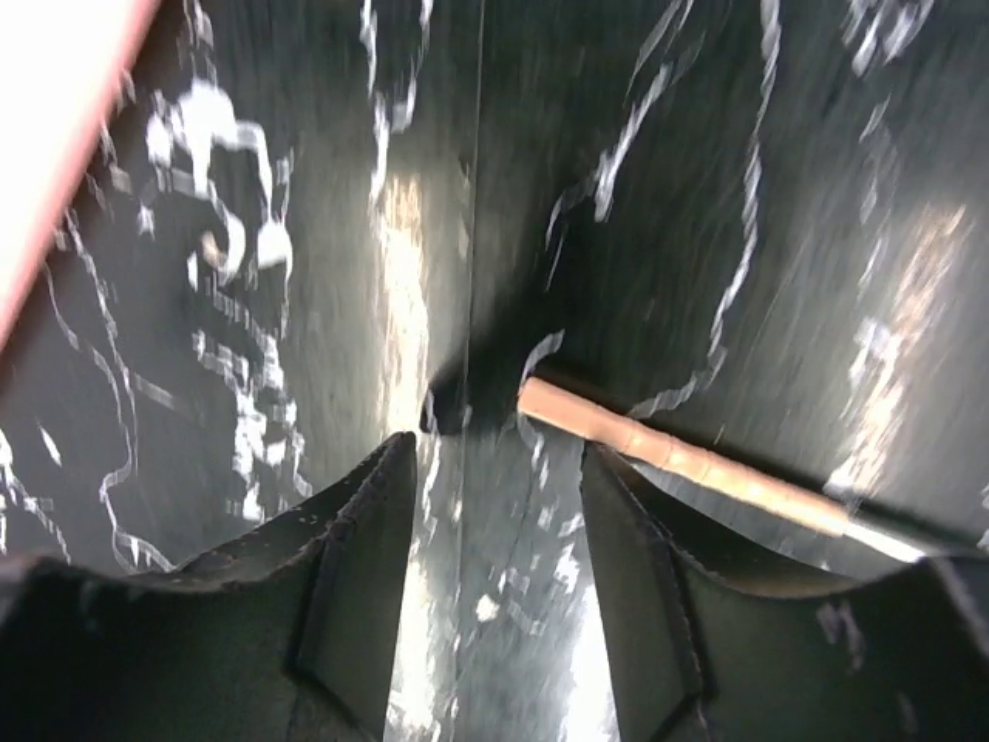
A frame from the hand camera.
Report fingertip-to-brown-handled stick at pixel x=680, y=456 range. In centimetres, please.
4.5 centimetres.
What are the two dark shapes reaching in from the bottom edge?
The fingers of a gripper
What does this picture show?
A dark gripper is open above a black, white-veined surface, with an orange-brown-handled stick lying on the right and part of a pale, pinkish-edged object at the top left.
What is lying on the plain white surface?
The surface isn't plain white; it is black with white veins, and a stick with an orange-brown handle lies on it.
